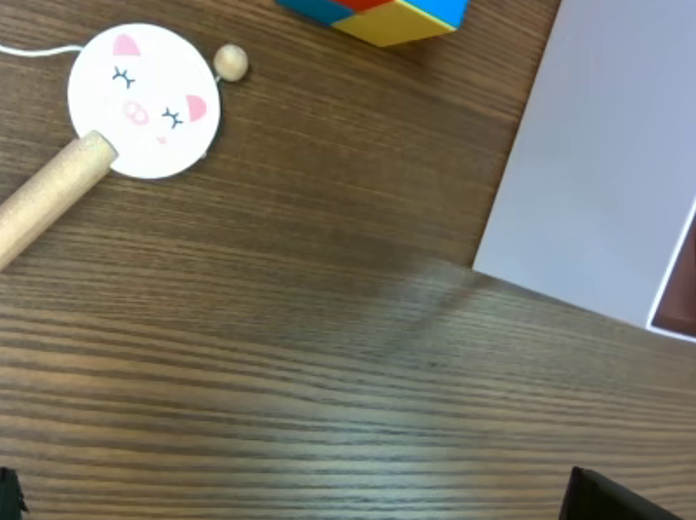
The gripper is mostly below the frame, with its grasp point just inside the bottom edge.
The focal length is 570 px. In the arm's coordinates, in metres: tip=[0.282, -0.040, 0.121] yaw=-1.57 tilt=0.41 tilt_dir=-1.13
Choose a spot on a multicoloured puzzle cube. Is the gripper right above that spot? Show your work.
Multicoloured puzzle cube: pixel (387, 13)
Going straight down, the gripper lands at: (162, 291)
Error right in the image: about 0.072 m
Error up in the image: about 0.098 m
Image right, in the arm's axes = (cos(yaw), sin(yaw)) = (cos(-1.57), sin(-1.57)) = (0.001, -1.000)
Image up, in the arm's axes = (-sin(yaw), cos(yaw)) = (1.000, 0.001)
Move = error right * image right + error up * image up = 0.072 * (0.001, -1.000) + 0.098 * (1.000, 0.001) = (0.098, -0.072) m
Goal = tip + move = (0.282, -0.040) + (0.098, -0.072) = (0.380, -0.112) m
Length of the move = sqrt(0.098^2 + (-0.072)^2) = 0.122 m
Lined up (within 0.02 m)? 0.122 >= 0.02, so no
